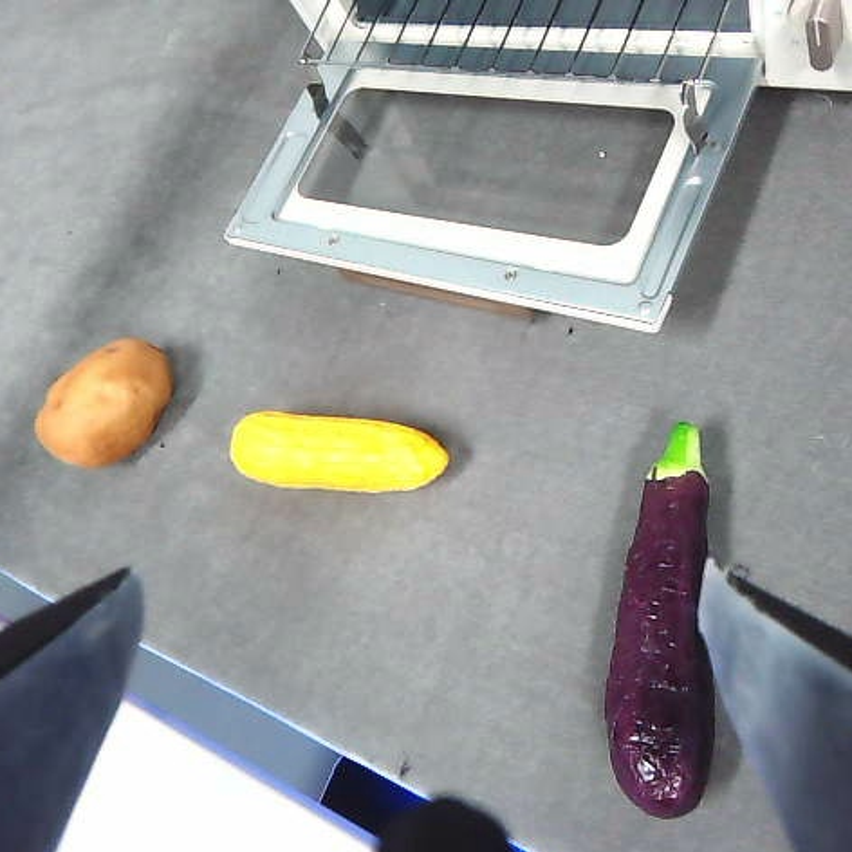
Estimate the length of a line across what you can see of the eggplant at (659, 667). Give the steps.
True size ≈ 15.5 cm
Opposite edges: (659, 457), (659, 816)
Apparent size = 816 - 457 = 359 px
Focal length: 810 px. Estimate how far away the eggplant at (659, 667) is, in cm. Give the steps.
Depth = focal length * true size / apparent size = 810 * 15.5 / 359 = 35.0 cm
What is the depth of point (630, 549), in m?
0.382
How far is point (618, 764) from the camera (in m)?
0.343
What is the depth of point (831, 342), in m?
0.402
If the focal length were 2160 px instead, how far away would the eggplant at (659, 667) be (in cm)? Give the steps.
Depth = focal length * true size / apparent size = 2160 * 15.5 / 359 = 93.3 cm
